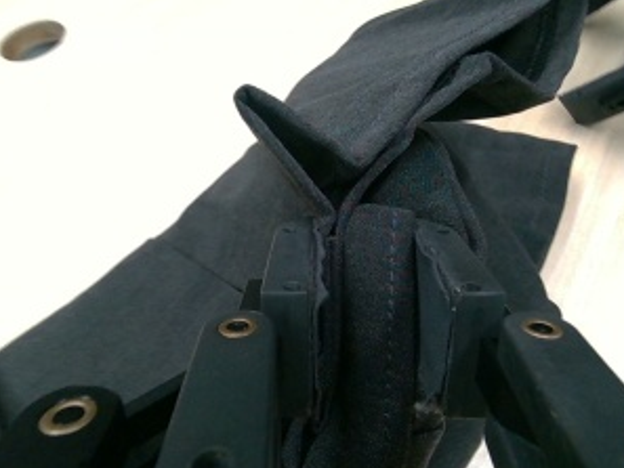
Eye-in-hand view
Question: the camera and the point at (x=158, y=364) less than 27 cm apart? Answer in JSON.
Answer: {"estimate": true}

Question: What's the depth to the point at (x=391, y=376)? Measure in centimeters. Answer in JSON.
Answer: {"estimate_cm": 9.2}

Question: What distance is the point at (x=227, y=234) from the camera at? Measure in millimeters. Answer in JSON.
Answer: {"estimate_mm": 247}

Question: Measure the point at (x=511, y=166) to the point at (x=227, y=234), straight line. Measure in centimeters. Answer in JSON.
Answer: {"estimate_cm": 16.3}

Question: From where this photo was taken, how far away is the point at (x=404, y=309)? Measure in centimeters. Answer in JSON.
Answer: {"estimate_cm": 9.4}

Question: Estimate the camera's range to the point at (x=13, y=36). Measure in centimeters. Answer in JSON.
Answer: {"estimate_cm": 38.3}

